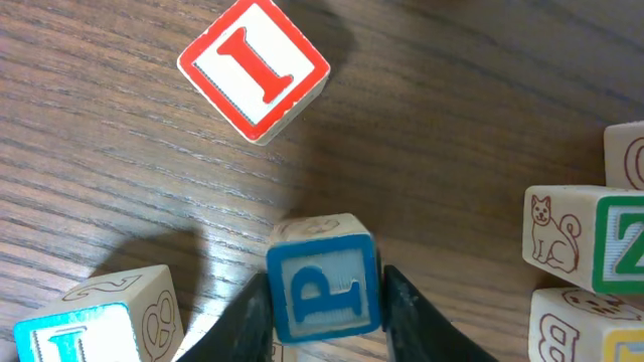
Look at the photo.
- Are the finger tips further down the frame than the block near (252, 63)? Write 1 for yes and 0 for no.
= 1
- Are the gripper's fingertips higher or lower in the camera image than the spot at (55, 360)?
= higher
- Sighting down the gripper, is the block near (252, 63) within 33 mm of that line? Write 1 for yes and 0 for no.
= 0
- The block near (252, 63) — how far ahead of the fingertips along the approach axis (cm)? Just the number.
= 1.7
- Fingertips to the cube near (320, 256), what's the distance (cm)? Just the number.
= 1.6
